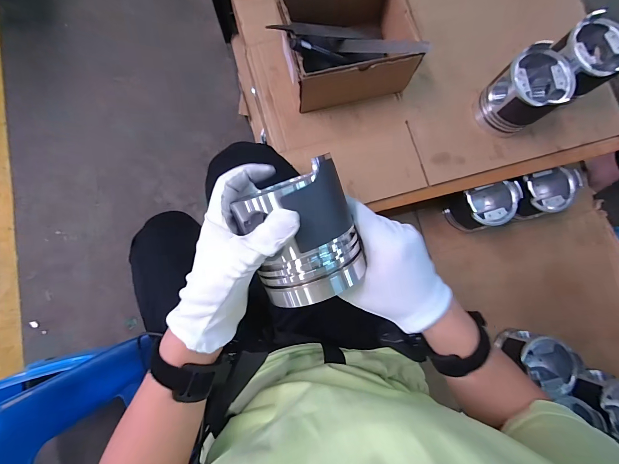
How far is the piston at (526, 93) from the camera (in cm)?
48.8
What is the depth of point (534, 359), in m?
0.503
